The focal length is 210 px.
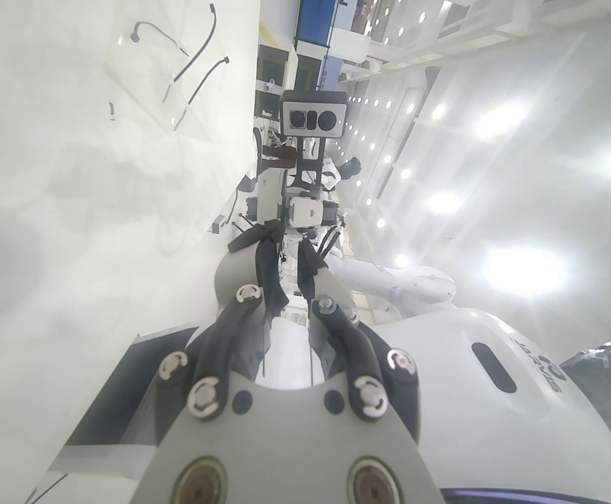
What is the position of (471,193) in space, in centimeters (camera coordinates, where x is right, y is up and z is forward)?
(320.5, 102.5, 384.6)

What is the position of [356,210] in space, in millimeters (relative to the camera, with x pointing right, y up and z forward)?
(1856, 1181, 6264)

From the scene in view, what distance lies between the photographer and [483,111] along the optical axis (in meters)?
3.692

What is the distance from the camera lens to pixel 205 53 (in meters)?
0.275

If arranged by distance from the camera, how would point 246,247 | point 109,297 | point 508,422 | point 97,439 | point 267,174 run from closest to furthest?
point 246,247, point 267,174, point 109,297, point 508,422, point 97,439

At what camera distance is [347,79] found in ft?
18.722

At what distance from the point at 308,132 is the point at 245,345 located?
8.11 inches

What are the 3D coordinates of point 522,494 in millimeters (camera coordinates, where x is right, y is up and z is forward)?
(258, -275, 240)

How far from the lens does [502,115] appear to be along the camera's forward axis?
11.342ft

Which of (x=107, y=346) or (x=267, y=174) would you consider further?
(x=107, y=346)

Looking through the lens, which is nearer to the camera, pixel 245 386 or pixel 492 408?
pixel 245 386

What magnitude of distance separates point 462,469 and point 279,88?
7.176 feet

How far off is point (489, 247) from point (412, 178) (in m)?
2.174

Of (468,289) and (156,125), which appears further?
(468,289)

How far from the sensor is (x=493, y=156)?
11.623ft

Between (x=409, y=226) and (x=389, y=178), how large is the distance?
5.044ft

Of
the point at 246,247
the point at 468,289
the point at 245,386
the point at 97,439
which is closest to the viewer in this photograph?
the point at 245,386

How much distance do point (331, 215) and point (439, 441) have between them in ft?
1.084

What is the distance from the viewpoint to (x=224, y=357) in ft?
0.230

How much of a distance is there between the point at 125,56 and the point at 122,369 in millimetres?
534

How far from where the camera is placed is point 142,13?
0.557 feet

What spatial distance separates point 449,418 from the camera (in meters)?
0.285

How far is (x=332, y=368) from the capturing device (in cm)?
8.1
